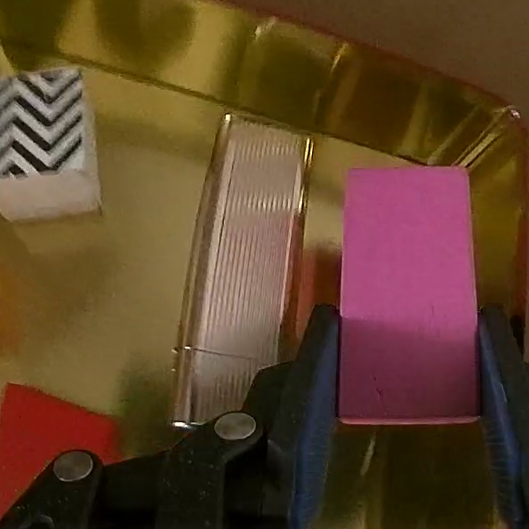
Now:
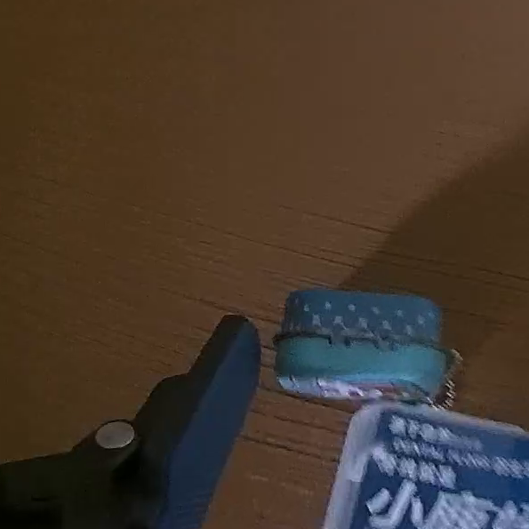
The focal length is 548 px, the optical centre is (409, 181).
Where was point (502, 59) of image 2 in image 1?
out of view
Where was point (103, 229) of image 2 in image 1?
out of view
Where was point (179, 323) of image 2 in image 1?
out of view
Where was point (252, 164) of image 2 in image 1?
out of view
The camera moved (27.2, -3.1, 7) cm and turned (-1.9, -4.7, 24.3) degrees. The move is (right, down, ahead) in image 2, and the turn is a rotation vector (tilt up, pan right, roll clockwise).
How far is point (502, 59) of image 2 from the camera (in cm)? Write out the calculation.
Match in image 1: out of view, so can't triangulate
Depth by eye ≈ 18.3 cm
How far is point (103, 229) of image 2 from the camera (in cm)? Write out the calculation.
Match in image 1: out of view, so can't triangulate
Depth by eye ≈ 14.1 cm
